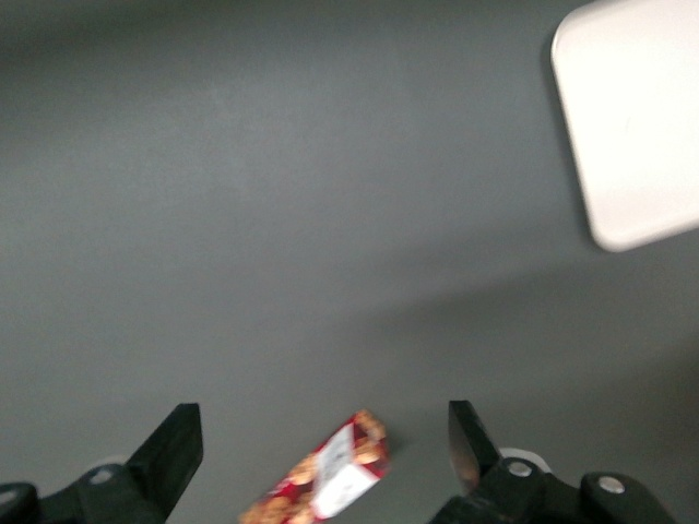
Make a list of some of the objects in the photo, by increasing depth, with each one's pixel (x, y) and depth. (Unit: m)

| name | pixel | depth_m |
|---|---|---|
| white tray | [626, 71] | 0.468 |
| red snack box | [353, 460] | 0.485 |

